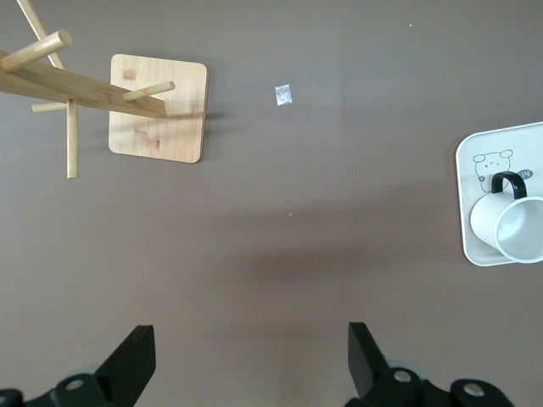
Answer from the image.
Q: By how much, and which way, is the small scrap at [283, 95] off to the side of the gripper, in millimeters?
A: 25 mm to the right
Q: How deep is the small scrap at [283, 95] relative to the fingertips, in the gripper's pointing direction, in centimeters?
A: 38.1 cm
